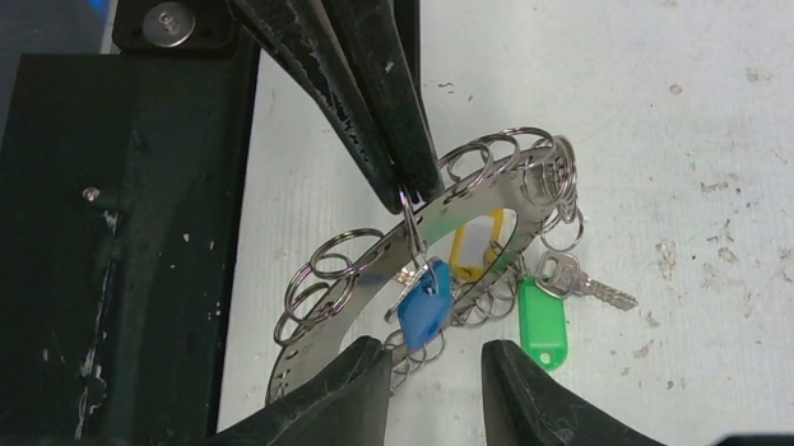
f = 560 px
**Does the yellow tag at (473, 255) have to be pushed rightward to align with the gripper, assuming the gripper remains in place?**
no

**Quick question: if the gripper goes left, does it move away from the green tag at (544, 338)?**
yes

**In camera depth, does carrying the silver key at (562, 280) to the blue tag at (423, 310) take it farther from the lens or closer to the lens?**
closer

